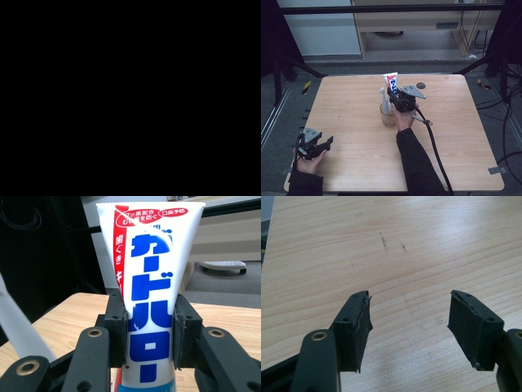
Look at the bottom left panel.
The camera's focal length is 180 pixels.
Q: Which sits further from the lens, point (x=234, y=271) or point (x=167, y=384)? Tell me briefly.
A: Point (x=234, y=271) is deeper.
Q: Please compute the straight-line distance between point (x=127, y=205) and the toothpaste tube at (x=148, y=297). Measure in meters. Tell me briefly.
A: That's roughly 0.047 m.
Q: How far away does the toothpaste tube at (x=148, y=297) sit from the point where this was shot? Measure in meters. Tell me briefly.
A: 0.083 m.
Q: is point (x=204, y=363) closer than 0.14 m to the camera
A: Yep
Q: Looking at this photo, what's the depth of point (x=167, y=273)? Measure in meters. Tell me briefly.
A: I'd estimate 0.084 m.
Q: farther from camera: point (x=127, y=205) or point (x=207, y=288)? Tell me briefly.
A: Point (x=207, y=288) is more distant.
